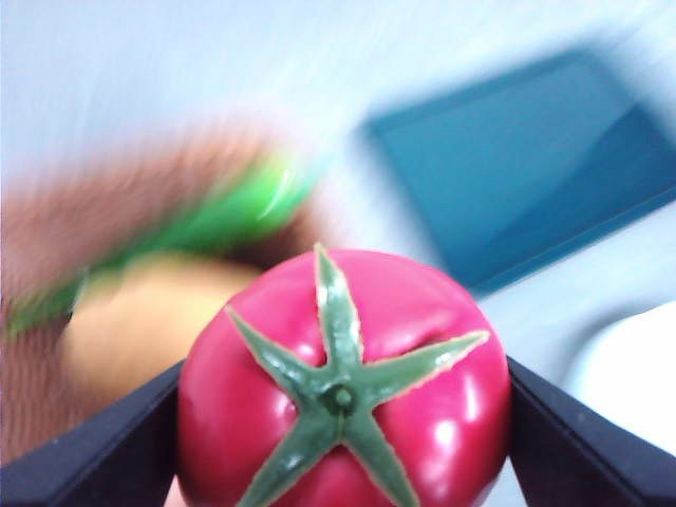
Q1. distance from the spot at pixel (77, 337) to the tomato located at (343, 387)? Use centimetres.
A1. about 17.2 centimetres

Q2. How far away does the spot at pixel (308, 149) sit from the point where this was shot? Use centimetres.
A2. about 34.6 centimetres

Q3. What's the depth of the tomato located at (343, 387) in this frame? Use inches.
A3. about 3.8 inches

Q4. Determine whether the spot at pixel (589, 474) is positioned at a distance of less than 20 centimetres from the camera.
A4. yes

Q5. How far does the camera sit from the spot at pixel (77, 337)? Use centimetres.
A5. about 21.9 centimetres

